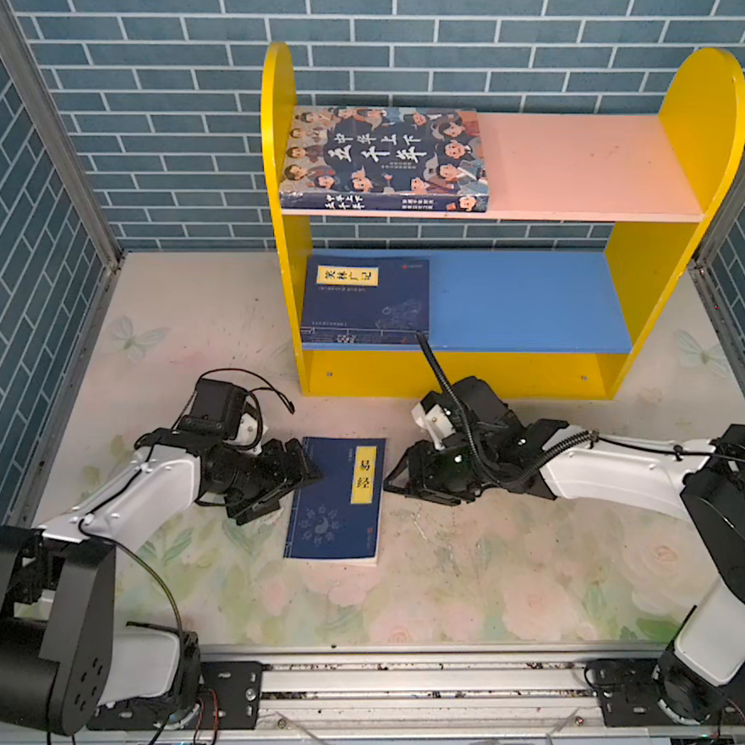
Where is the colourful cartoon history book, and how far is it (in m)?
(338, 158), 0.735 m
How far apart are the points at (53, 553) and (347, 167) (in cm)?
47.9
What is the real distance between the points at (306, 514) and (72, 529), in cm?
45.6
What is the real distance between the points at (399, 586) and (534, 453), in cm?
31.9
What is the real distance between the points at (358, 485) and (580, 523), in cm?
32.5
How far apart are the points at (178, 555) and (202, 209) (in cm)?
64.3
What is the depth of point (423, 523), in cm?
89.4
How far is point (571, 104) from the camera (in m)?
1.036
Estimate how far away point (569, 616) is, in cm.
81.3
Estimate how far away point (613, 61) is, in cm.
98.3
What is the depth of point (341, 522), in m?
0.879
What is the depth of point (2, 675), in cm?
42.2
